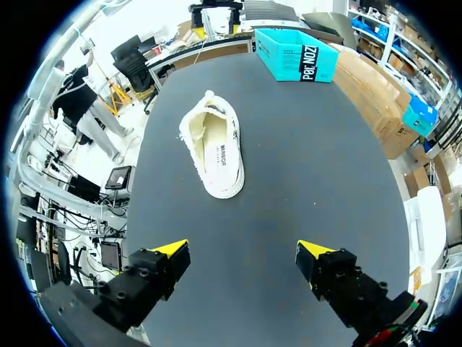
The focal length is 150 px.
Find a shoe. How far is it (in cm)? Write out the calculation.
Location: (209, 128)
Edge pixels: (192, 157), (239, 134)
Size in pixels = sqrt((239 - 192)^2 + (157 - 134)^2) = 52 px
Actual size ≈ 9.4 cm
Distance from the camera = focal length * actual size / size in pixels = 150 * 9.4 / 52 = 27.1 cm
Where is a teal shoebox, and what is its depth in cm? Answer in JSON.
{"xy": [291, 59], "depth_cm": 32.9}
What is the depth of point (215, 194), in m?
0.28
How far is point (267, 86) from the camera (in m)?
0.41
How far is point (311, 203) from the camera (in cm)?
26.0
